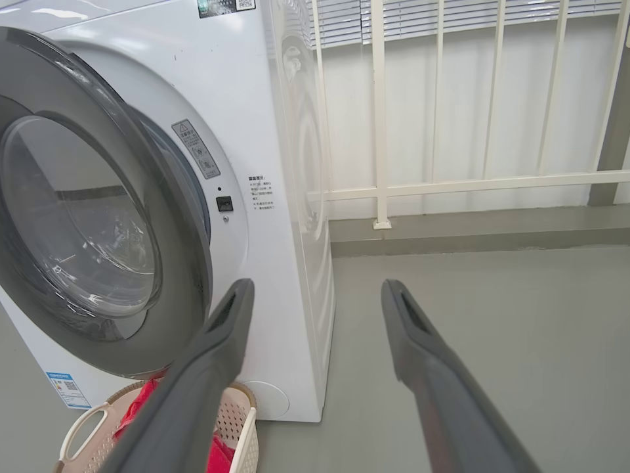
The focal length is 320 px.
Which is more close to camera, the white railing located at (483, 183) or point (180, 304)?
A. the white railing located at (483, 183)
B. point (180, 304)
B. point (180, 304)
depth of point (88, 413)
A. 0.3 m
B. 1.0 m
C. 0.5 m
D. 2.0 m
C. 0.5 m
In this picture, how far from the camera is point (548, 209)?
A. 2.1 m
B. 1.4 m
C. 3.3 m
B. 1.4 m
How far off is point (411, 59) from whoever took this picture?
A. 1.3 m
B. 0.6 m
A. 1.3 m
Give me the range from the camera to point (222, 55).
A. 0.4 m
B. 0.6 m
A. 0.4 m
